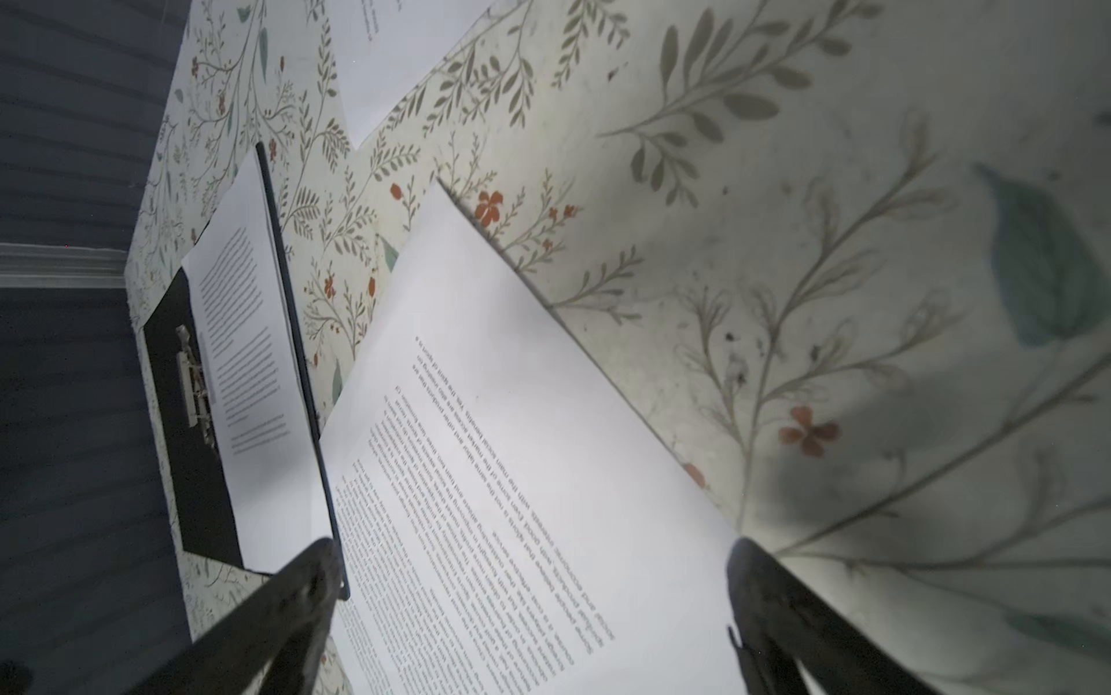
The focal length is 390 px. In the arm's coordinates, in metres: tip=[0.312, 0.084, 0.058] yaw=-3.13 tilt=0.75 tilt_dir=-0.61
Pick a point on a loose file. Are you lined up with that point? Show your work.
Loose file: pixel (511, 450)
Going straight down, the gripper lands at: (617, 488)
Error right in the image ≈ -0.048 m
Error up in the image ≈ 0.004 m
Image right, in the arm's axes = (cos(yaw), sin(yaw)) = (cos(-3.13), sin(-3.13)) = (-1.000, -0.012)
Image up, in the arm's axes = (-sin(yaw), cos(yaw)) = (0.012, -1.000)
Move = error right × image right + error up × image up = -0.048 × (-1.000, -0.012) + 0.004 × (0.012, -1.000) = (0.048, -0.003) m
Target = tip + move = (0.312, 0.084) + (0.048, -0.003) = (0.360, 0.081) m
Length of the move = √(0.048² + (-0.003)²) = 0.048 m
Lined up (within 0.02 m)? 0.048 ≥ 0.02, so no
